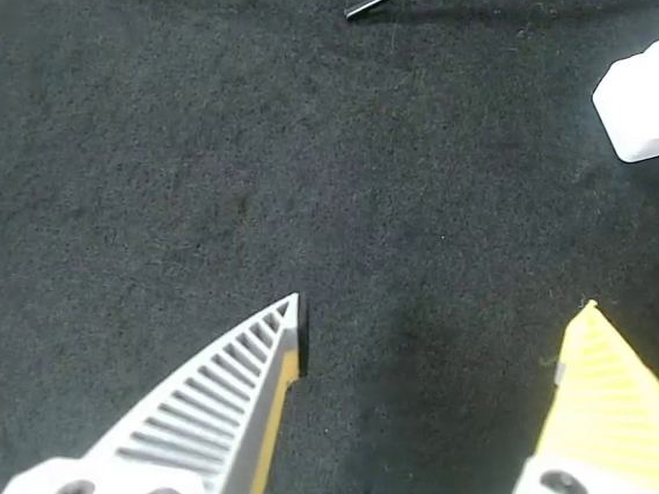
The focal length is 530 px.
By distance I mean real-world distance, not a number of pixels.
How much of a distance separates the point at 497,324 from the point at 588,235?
0.138 ft

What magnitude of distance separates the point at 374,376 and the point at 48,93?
0.528 feet

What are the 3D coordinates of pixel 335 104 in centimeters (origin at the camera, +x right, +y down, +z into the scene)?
(0.2, -5.2, 18.9)

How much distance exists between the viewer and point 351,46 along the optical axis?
195 mm

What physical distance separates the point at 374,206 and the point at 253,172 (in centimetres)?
4.5

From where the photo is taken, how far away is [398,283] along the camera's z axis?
17.1 cm

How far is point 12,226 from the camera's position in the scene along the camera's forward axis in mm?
187

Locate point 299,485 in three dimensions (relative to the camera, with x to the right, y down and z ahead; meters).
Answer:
(-0.009, 0.070, 0.158)

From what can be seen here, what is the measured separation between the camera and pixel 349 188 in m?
0.18

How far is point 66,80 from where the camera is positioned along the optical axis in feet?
0.66

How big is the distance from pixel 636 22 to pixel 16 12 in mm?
241

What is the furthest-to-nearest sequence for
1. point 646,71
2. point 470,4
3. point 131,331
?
point 470,4, point 131,331, point 646,71

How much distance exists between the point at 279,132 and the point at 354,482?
0.384 feet

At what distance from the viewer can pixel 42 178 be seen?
192mm

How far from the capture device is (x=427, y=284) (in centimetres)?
17.0

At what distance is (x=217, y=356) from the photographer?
0.10m

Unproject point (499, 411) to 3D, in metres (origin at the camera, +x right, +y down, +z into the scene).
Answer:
(0.051, 0.049, 0.159)

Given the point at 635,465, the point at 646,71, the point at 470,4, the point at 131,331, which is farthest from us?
the point at 470,4

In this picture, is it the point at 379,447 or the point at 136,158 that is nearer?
the point at 379,447

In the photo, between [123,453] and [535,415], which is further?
[535,415]

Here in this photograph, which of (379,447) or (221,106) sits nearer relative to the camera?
(379,447)

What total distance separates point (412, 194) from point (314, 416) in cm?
7.9

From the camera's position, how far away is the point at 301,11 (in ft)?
0.66
